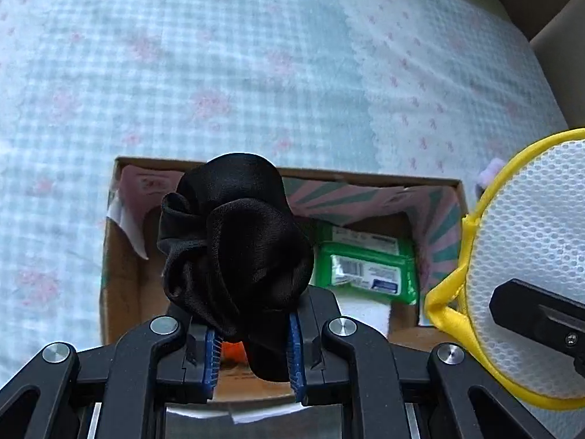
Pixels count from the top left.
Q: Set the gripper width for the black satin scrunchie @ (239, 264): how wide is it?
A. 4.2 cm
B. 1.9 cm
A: A
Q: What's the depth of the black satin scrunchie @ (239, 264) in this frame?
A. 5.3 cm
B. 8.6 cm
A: B
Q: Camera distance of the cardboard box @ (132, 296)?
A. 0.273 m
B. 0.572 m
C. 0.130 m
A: A
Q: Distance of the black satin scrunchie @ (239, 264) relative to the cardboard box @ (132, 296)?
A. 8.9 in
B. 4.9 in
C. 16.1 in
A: A
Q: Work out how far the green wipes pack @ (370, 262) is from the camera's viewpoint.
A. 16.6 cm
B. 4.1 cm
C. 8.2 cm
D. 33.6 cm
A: D
